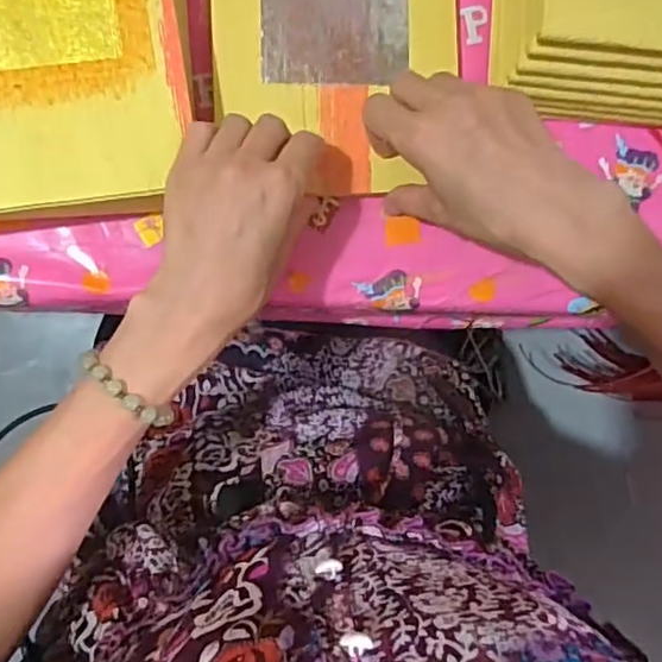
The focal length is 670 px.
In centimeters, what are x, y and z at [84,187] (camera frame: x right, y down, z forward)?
(-13.5, -7.8, 36.0)

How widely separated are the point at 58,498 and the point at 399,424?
26.0cm

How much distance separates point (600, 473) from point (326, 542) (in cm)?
77.9

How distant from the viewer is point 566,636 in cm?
25.2

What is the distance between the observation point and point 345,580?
1.009 ft

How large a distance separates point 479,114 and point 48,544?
0.994 feet

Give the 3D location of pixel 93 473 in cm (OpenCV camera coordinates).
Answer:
(-11.8, 7.1, 32.6)

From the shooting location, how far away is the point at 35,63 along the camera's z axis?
0.36m

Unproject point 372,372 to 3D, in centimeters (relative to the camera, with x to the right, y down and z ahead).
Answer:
(3.5, 3.7, 58.6)

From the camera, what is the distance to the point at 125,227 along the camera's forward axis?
421 millimetres

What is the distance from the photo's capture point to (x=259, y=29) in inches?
16.15

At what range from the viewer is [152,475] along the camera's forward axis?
1.645 feet

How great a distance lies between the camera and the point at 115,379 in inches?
12.86

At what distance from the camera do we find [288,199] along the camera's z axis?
0.34m

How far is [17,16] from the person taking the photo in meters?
0.36
